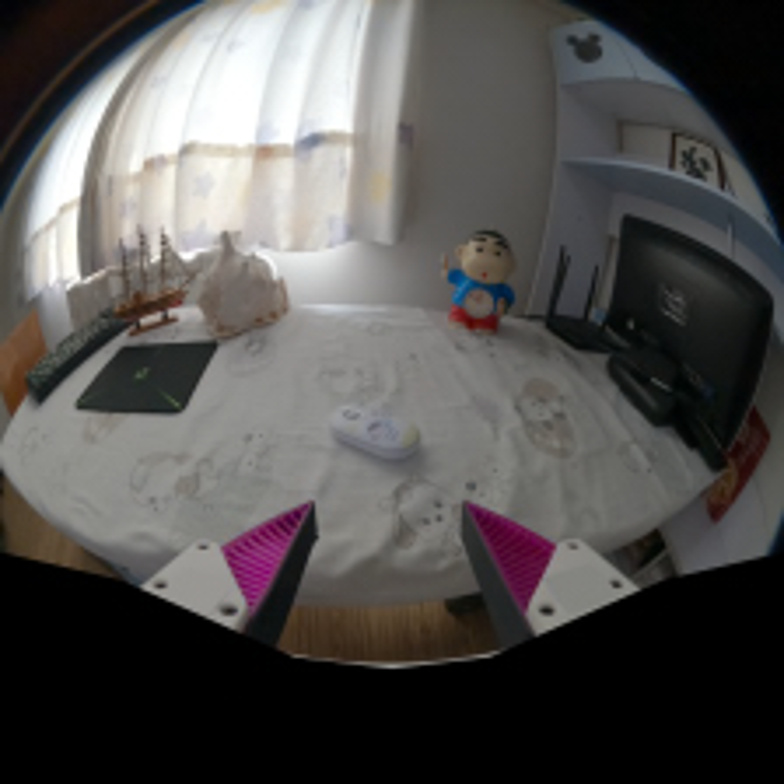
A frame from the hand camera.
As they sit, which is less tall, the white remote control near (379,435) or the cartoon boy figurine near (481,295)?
The white remote control
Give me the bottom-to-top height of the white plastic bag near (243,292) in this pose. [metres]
0.139 meters
